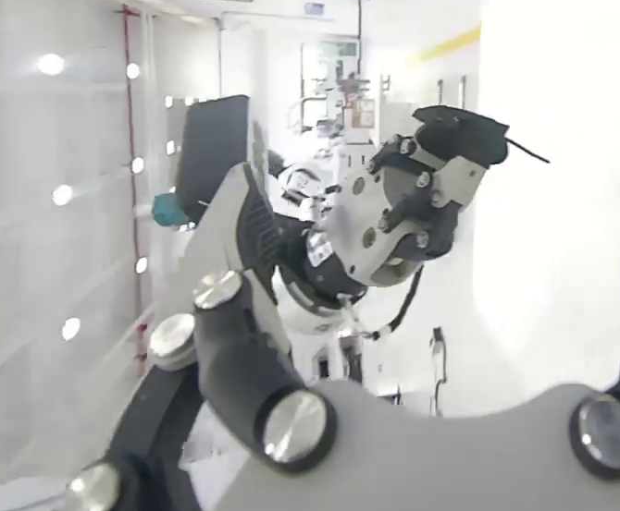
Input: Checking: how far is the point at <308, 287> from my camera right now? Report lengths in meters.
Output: The camera is 0.29m from the point at <308, 287>.
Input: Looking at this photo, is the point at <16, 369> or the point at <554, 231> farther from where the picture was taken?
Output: The point at <16, 369>.
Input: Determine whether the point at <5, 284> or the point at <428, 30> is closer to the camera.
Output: The point at <428, 30> is closest.
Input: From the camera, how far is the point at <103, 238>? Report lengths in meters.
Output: Close to 6.71m.
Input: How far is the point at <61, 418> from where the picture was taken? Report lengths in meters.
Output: It's about 6.40m away.
